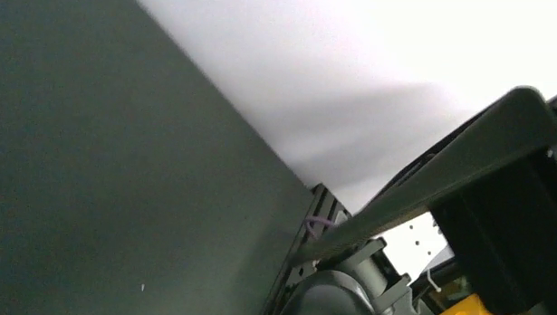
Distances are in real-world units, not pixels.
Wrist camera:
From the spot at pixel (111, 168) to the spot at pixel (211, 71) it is 34.2 centimetres.
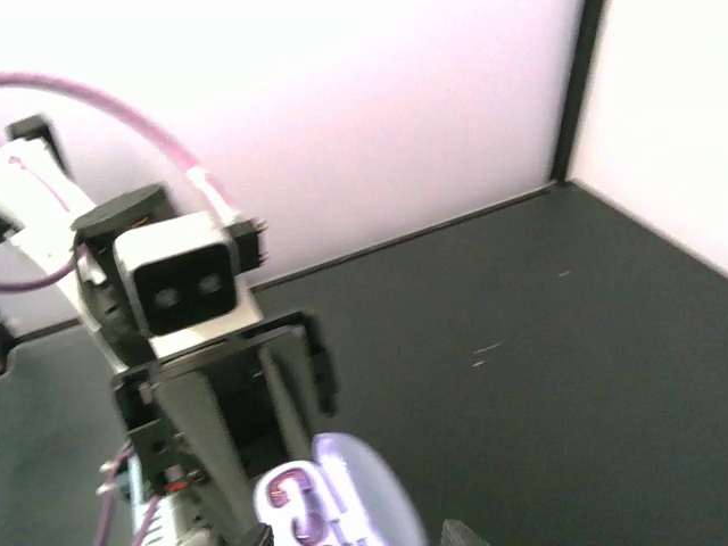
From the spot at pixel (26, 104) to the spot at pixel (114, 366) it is 35.4 centimetres.
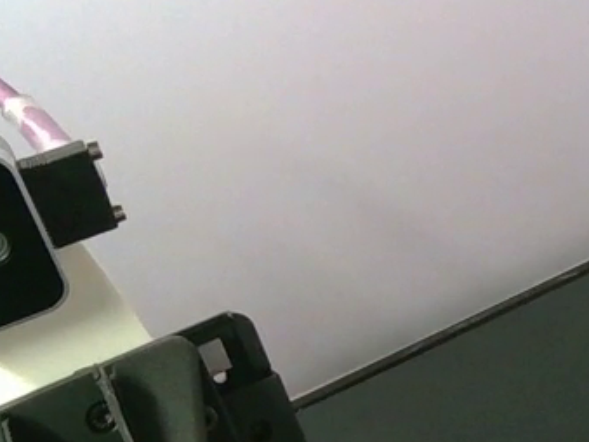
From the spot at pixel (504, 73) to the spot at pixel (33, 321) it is 60.2 centimetres.
